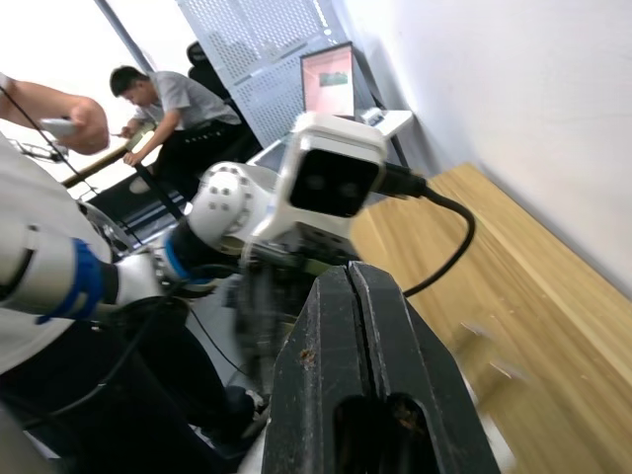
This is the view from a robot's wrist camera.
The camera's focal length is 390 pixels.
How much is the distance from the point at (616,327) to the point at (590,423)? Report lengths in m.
About 0.102 m apart.
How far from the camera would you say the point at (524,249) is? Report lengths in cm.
Its depth is about 48.5 cm.
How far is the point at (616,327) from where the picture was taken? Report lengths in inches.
Roughly 14.3 in.
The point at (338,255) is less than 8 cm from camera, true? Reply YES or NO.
NO.
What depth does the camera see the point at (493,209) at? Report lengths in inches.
About 22.2 in.
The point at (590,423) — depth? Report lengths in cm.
Approximately 31.5 cm.
